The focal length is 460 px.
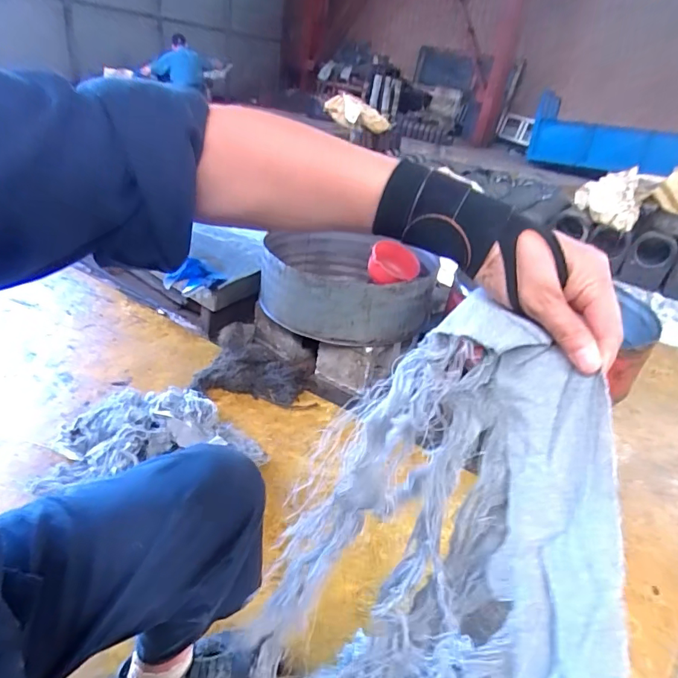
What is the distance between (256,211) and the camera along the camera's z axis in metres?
0.340

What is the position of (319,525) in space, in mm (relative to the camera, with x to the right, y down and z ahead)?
(-17, 170, 422)

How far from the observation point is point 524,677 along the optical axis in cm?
30.9

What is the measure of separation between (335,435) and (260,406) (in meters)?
0.941

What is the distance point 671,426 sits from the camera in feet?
4.623

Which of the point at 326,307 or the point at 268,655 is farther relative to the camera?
the point at 326,307

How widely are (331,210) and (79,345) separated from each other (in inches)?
54.60

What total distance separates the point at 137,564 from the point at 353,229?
36.5 cm

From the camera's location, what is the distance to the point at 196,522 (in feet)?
1.518

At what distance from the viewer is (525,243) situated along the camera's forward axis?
0.289 metres

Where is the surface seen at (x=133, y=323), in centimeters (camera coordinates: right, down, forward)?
(-70.4, -5.5, 159.1)

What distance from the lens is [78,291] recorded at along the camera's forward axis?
5.735 feet

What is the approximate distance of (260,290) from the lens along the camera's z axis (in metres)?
1.513

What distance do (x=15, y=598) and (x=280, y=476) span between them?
745mm

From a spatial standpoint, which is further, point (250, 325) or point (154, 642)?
point (250, 325)

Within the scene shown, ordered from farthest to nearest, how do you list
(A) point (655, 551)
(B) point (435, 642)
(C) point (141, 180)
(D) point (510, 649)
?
(A) point (655, 551) → (B) point (435, 642) → (D) point (510, 649) → (C) point (141, 180)

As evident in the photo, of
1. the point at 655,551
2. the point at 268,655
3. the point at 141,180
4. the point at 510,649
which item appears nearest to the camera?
the point at 141,180

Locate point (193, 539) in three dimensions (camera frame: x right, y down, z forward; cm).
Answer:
(-14.4, 19.9, 45.9)

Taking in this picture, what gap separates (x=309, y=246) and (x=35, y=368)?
92.5 cm

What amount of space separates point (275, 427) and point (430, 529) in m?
0.948

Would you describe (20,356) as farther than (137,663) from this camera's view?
Yes

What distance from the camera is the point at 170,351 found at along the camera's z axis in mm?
1521

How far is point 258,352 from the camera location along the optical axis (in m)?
1.543
